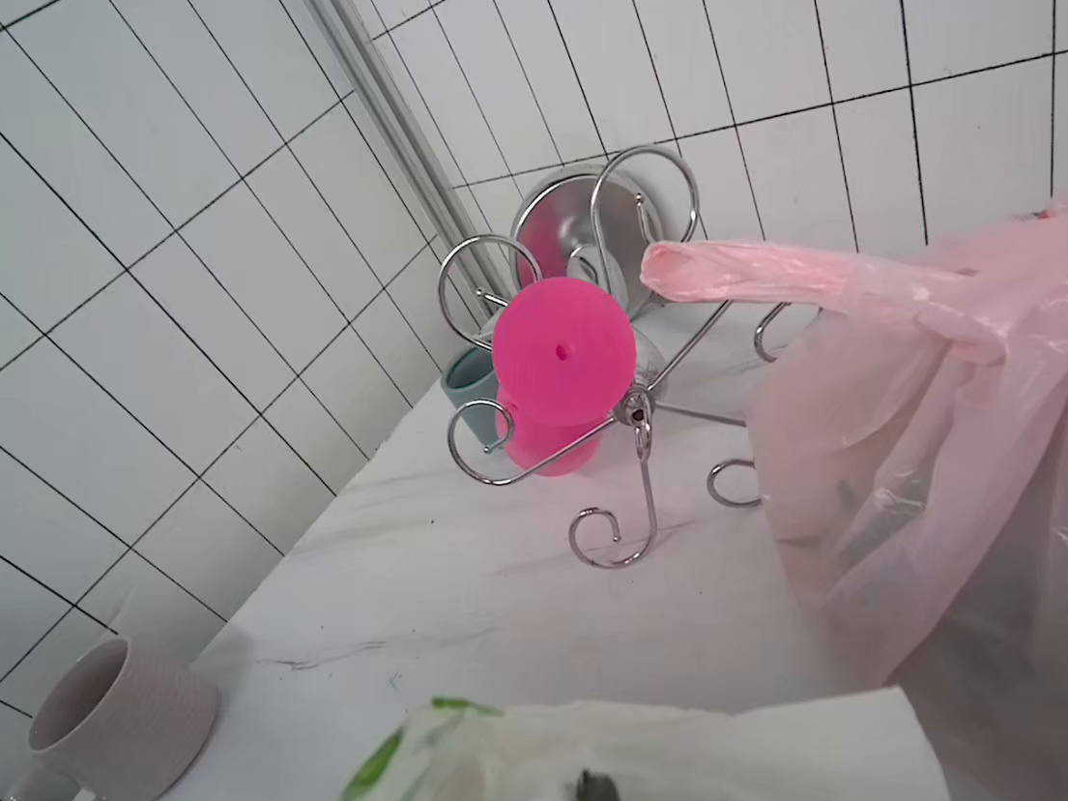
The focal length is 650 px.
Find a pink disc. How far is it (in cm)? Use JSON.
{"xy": [560, 333], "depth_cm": 34.9}
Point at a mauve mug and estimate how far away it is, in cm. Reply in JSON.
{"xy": [122, 724], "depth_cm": 47.7}
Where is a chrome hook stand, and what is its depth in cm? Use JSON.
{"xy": [631, 405], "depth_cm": 35.9}
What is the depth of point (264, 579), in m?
0.69
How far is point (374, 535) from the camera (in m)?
0.63
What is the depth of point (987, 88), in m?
0.41
